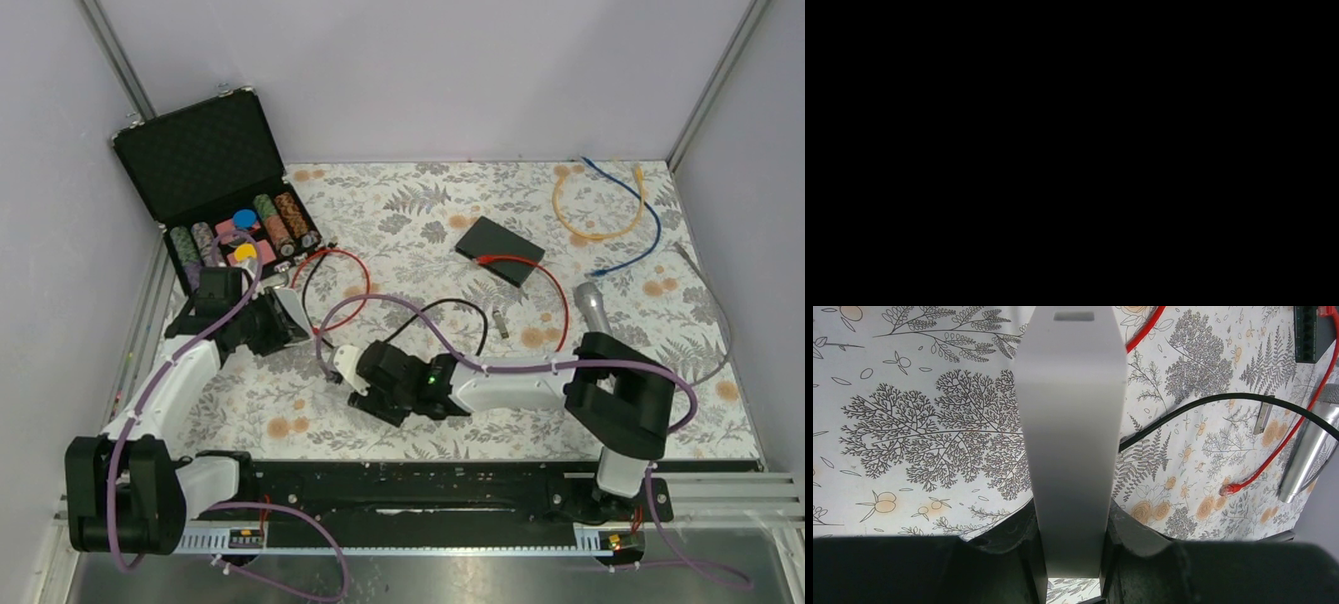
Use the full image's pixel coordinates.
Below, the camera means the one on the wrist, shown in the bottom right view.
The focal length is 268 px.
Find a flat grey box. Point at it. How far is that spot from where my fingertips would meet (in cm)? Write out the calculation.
Where the fingertips would meet: pixel (1073, 491), depth: about 14.9 cm
Flat grey box: pixel (1073, 425), depth: about 6.3 cm
Ahead = object depth - fingertip depth = 6.3 - 14.9 = -8.6 cm
Right of the fingertips: about 0.1 cm
Down from the fingertips: about -2.6 cm
Distance = sqrt(ahead^2 + right^2 + down^2) = sqrt((-8.6)^2 + 0.1^2 + (-2.6)^2) = 9.0 cm
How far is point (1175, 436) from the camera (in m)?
0.309
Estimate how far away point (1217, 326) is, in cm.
28.2
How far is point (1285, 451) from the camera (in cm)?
49.8
